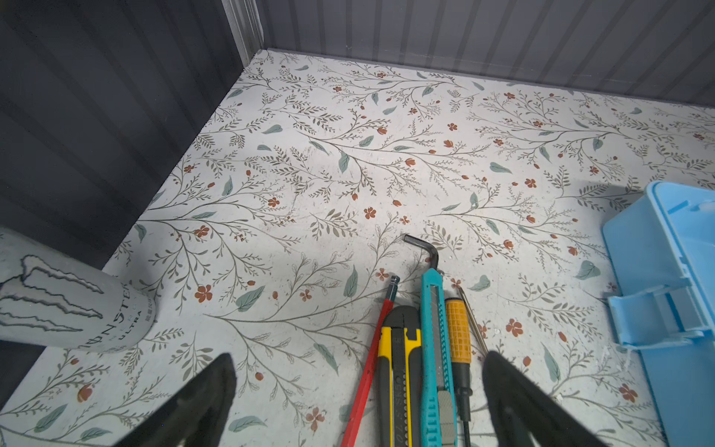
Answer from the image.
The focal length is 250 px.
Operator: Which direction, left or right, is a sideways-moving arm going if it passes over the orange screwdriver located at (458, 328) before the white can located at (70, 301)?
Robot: Left.
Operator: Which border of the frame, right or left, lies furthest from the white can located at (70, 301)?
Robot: Right.
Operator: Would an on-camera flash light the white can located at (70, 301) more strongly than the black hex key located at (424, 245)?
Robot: Yes.
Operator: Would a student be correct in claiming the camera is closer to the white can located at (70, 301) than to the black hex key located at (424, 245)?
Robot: Yes.
